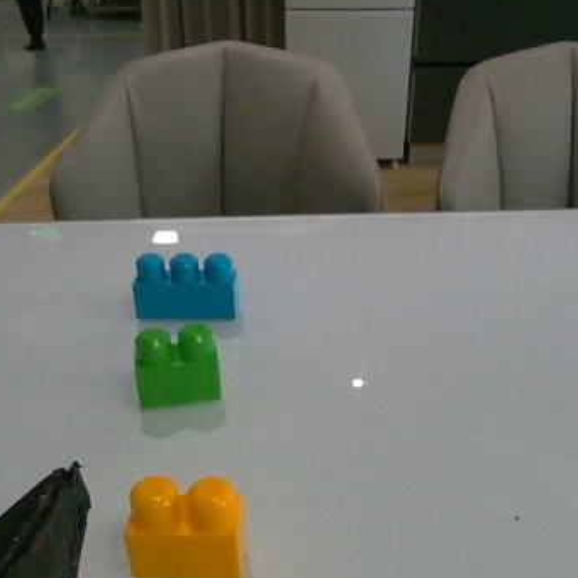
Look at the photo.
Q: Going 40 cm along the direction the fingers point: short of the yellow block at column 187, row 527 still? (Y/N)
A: N
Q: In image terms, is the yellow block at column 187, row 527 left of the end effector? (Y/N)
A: Y
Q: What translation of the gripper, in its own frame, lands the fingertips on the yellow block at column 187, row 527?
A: left by 5.9 cm, then down by 21.5 cm, then forward by 18.3 cm
